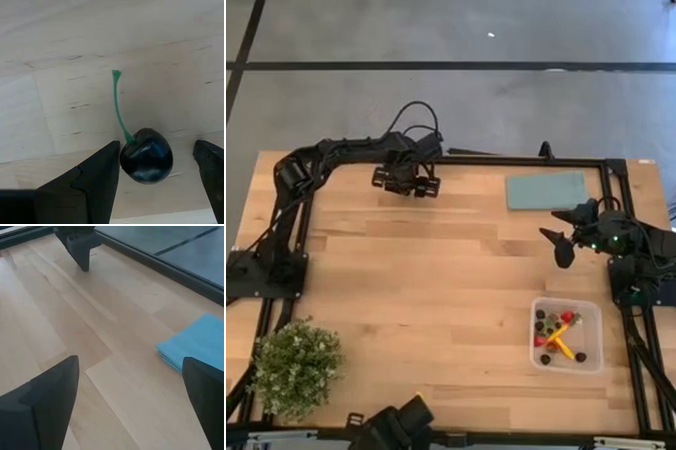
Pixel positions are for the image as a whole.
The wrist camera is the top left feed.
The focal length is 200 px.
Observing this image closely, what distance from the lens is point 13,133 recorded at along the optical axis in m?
0.112

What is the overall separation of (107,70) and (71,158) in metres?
0.052

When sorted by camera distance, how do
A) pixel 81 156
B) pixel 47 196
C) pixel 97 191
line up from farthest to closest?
pixel 81 156 > pixel 97 191 > pixel 47 196

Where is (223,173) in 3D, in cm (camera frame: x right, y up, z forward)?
(3.9, -2.2, 6.6)

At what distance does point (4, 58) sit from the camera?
101 mm

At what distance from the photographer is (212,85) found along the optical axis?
0.294 ft

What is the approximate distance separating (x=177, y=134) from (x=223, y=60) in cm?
4.1

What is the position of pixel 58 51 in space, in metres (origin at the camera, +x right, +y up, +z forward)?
(-0.024, 0.028, 0.096)

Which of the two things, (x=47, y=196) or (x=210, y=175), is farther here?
(x=210, y=175)

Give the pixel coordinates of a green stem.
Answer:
[116, 101]

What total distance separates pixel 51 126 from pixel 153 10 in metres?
0.074

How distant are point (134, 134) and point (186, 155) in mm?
30

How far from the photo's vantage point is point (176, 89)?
0.304 ft

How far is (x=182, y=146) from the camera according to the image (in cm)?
10.0

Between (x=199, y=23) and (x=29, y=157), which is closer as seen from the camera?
(x=199, y=23)

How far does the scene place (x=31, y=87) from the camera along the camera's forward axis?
0.104 meters

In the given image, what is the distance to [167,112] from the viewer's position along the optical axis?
0.096m

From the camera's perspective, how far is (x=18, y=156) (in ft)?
0.381
